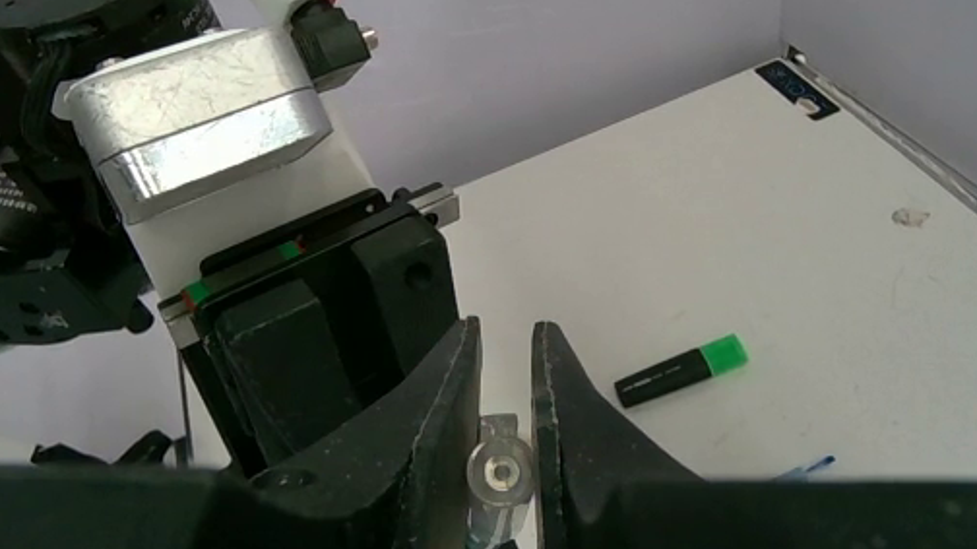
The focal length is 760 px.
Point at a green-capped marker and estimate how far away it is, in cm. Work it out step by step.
Position in the image: (683, 371)
Edge pixels: (619, 396), (744, 347)
Apparent size = √((744 − 619)² + (396 − 347)²) = 134 px
Real size ≈ 10.0 cm
Distance = focal length × real size ÷ apparent size = 760 × 10.0 ÷ 134 = 56.7 cm
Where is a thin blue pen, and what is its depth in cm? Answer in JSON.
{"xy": [819, 464], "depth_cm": 51.8}
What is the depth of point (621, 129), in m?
0.76
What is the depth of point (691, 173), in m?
0.71
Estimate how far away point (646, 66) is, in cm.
86.2
